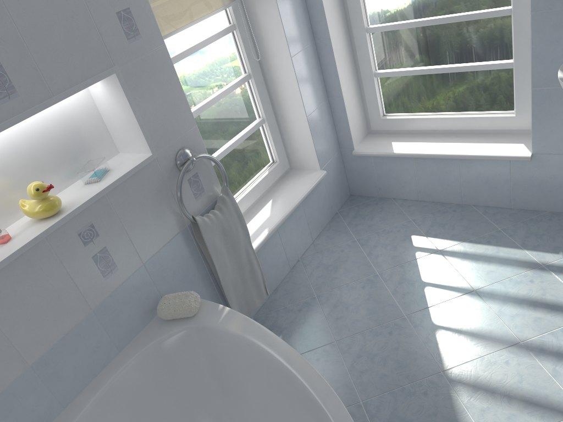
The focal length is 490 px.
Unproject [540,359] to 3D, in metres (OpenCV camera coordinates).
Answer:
(0.96, 0.55, 1.82)

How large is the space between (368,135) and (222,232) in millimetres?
1352

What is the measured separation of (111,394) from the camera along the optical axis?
5.53ft

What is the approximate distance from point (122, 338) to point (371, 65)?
1.96 meters

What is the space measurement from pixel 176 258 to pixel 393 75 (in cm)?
162

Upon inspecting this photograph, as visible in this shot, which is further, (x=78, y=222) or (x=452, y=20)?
(x=452, y=20)

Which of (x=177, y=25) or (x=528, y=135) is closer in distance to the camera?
(x=177, y=25)

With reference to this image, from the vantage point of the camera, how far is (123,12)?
5.51 ft

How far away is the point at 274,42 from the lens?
8.16 feet

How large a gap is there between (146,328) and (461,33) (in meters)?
2.02

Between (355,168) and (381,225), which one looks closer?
(381,225)

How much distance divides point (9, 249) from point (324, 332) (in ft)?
4.38

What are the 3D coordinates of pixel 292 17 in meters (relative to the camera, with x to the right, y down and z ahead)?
(0.05, -0.98, 2.46)

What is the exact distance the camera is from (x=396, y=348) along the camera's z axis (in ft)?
6.69

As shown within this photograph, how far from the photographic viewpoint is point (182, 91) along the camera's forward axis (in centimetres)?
193

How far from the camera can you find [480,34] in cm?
239

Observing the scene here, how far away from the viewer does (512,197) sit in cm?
256

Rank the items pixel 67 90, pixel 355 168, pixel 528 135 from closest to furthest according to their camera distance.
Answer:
pixel 67 90 < pixel 528 135 < pixel 355 168

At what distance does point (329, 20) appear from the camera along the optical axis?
2565 millimetres

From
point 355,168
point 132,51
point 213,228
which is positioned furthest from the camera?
point 355,168

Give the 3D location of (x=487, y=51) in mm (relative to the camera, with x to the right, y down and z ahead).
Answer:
(1019, -788, 2414)

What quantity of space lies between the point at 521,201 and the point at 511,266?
47 centimetres

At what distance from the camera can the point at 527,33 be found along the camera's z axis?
7.42 feet
